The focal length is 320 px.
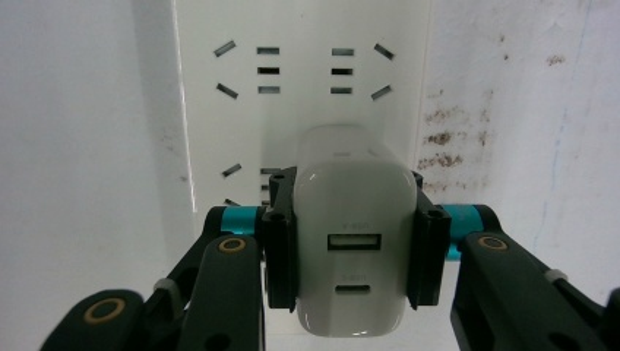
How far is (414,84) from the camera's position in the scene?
0.370 ft

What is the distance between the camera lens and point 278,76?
10.9 centimetres

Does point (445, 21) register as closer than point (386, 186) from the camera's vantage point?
No

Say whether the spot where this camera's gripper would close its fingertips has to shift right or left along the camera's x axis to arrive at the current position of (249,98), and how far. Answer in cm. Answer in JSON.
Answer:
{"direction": "left", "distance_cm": 3.0}

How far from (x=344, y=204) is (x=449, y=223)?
0.084 ft

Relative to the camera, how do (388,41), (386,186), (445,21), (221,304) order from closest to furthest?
(221,304)
(386,186)
(388,41)
(445,21)

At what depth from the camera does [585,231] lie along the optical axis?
16.7 centimetres

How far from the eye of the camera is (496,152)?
152mm

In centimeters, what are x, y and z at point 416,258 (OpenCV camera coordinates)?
(2.7, 2.1, 8.2)

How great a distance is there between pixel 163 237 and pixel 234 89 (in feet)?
0.29

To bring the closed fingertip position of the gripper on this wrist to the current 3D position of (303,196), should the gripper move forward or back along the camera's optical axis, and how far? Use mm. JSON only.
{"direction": "back", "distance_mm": 35}

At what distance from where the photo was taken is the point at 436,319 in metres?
0.18

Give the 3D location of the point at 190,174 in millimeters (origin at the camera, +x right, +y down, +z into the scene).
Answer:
(-44, 0, 117)

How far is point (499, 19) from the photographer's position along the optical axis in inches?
5.31

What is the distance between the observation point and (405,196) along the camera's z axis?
78mm

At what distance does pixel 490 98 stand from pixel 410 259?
10.0cm

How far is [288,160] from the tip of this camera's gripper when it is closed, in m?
0.02

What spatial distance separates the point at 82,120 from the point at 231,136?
2.93 inches

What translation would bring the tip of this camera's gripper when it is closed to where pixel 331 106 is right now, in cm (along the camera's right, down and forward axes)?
(-0.1, -3.1, 0.1)

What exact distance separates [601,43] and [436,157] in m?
0.09

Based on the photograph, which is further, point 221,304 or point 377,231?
point 377,231

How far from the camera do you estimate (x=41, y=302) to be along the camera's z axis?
16.0cm

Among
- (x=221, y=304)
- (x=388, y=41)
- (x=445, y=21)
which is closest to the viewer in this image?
(x=221, y=304)

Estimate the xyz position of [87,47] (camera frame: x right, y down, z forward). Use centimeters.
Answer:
(-9.1, -5.2, 12.9)

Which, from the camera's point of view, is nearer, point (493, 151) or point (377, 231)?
point (377, 231)

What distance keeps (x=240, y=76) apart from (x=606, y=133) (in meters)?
0.17

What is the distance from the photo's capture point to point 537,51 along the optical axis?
14.0 cm
